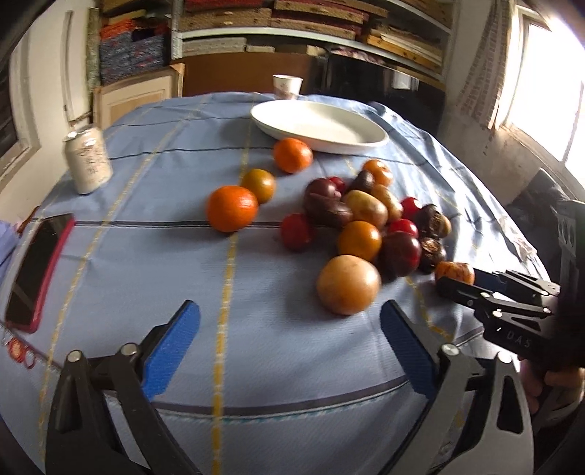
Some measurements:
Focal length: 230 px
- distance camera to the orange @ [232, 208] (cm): 18
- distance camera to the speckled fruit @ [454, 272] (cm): 16
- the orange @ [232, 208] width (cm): 5
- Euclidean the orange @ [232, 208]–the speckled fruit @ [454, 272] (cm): 20
